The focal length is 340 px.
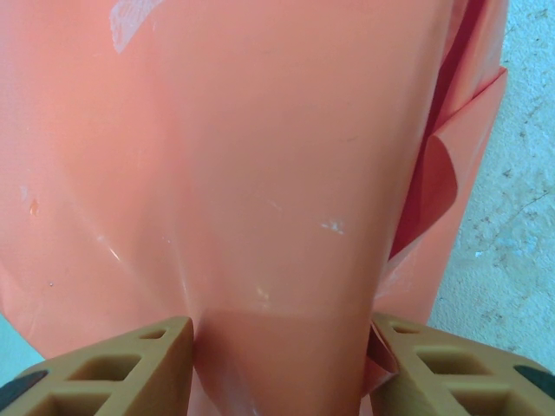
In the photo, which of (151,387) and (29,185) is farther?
(29,185)

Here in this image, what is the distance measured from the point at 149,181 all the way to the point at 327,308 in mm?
70

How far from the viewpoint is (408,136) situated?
7.0cm

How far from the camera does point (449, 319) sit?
0.122 meters

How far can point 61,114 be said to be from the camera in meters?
0.127

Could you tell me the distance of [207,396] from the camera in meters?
0.085

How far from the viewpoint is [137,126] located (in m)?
0.110

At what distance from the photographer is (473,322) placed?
11.7 centimetres

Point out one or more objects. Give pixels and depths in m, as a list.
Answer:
- orange paper (260, 156): 0.079 m

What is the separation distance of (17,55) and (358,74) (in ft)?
0.456

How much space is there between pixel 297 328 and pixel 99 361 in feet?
0.138

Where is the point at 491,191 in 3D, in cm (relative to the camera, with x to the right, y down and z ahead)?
(7.5, -0.6, 11.7)

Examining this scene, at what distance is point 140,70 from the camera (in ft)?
0.354

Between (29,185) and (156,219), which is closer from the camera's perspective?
(156,219)

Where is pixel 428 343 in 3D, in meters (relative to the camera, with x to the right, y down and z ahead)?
(0.033, 0.029, 0.072)

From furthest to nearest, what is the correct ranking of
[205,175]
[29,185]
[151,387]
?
[29,185], [205,175], [151,387]

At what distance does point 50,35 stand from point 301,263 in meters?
0.131

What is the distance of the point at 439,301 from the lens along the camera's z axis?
0.124m
